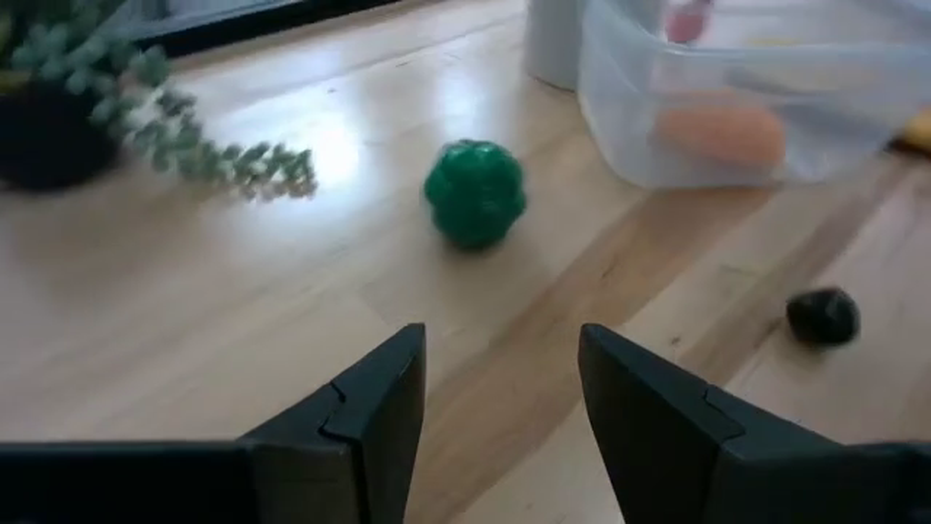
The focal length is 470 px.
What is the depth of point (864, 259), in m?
0.24
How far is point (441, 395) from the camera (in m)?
0.18
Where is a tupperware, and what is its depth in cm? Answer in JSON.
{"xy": [742, 88], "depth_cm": 21.0}
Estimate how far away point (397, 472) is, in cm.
7.9
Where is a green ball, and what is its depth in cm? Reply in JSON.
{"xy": [476, 189], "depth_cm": 20.4}
